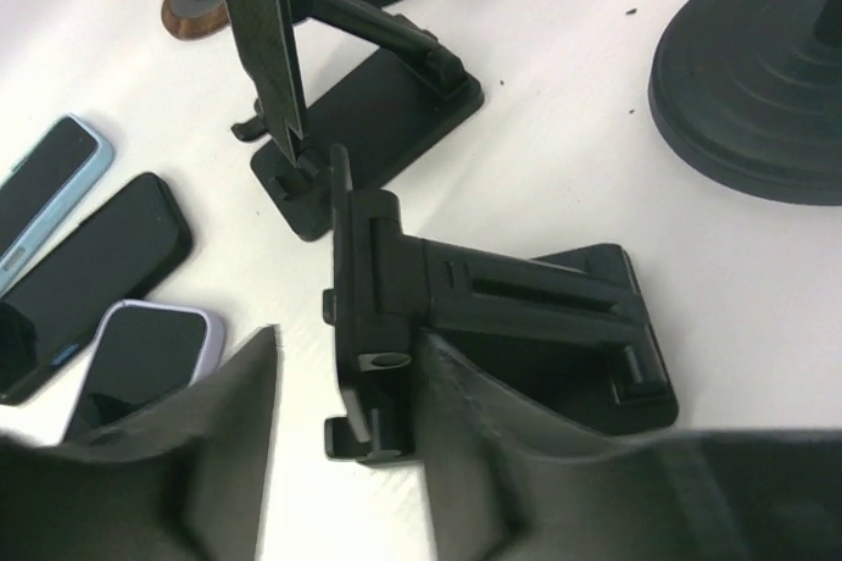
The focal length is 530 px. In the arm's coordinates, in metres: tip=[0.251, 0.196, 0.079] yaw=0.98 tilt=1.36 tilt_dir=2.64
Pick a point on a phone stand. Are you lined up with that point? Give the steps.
Phone stand: at (408, 95)
Where the gripper would land if lowered straight down: (416, 393)
Error right in the image ≈ 0.007 m
Error up in the image ≈ 0.147 m
Image right, in the arm's axes = (cos(yaw), sin(yaw)) = (cos(0.98), sin(0.98)) = (0.557, 0.830)
Image up, in the arm's axes = (-sin(yaw), cos(yaw)) = (-0.830, 0.557)
Move = error right × image right + error up × image up = 0.007 × (0.557, 0.830) + 0.147 × (-0.830, 0.557) = (-0.118, 0.088) m
Target = tip + move = (0.251, 0.196) + (-0.118, 0.088) = (0.133, 0.284) m
Length of the move = √((-0.118)² + 0.088²) = 0.147 m
Lined up (within 0.02 m)? 0.147 ≥ 0.02, so no
